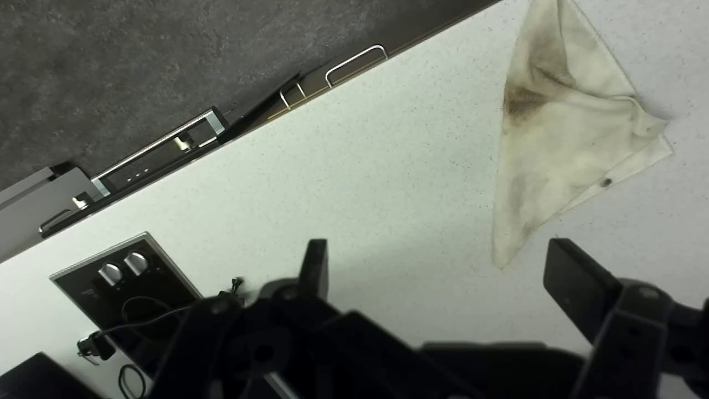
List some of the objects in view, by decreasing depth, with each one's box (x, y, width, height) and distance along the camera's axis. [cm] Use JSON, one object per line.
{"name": "black cooktop", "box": [50, 233, 151, 144], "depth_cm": 84.4}
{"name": "stained beige cloth", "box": [493, 0, 178, 267], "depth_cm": 51.9}

